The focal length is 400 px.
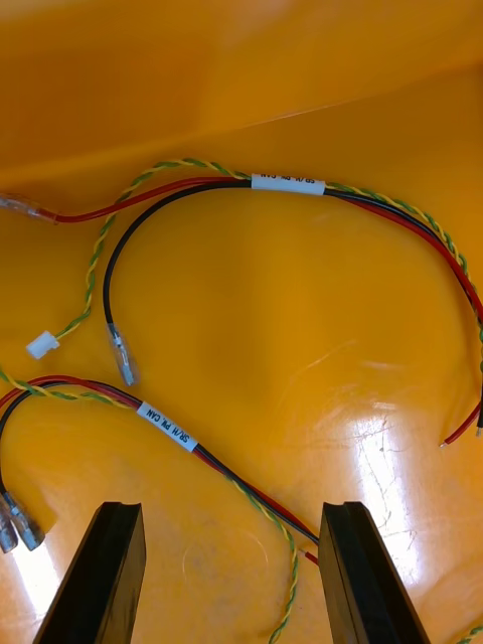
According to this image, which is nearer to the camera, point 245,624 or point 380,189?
point 380,189

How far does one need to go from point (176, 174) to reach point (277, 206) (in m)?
0.034

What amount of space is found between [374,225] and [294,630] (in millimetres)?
154

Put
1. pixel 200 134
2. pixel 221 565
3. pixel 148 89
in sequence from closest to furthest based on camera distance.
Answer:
pixel 148 89 < pixel 200 134 < pixel 221 565

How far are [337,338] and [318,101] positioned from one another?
0.249ft

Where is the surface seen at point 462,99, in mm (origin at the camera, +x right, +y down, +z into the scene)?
(74, -71, 126)

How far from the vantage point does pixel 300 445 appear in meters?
0.141

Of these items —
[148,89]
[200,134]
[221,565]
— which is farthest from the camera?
[221,565]

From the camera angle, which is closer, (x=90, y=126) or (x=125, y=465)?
(x=90, y=126)

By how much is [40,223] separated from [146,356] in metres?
0.056

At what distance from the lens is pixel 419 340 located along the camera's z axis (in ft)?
0.448

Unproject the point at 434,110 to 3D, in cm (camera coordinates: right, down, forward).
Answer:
(6.5, -6.8, 12.6)

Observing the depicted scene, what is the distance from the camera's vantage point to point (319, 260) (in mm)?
132

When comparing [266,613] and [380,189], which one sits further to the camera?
[266,613]

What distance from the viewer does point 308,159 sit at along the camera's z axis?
0.420 feet

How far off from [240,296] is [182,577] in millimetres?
108

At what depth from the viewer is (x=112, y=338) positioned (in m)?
0.133

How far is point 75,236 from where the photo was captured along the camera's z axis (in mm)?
130

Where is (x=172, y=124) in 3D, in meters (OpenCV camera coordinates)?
(-0.018, -0.058, 0.115)

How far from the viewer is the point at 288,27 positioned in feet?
0.272

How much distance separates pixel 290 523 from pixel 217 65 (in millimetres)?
146

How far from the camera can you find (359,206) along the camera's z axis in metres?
0.130

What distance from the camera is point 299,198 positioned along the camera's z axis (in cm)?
13.0
